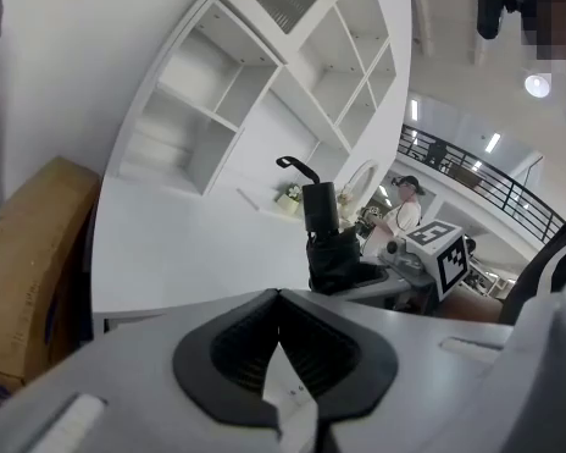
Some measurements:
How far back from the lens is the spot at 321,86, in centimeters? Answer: Somewhere near 80.4 cm.
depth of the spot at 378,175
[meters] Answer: Roughly 2.252 m from the viewpoint.
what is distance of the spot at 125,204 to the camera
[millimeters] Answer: The spot at 125,204 sits about 316 mm away.
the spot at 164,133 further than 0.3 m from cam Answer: yep
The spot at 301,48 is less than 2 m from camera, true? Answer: yep
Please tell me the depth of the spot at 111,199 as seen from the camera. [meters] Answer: The spot at 111,199 sits about 0.297 m away.
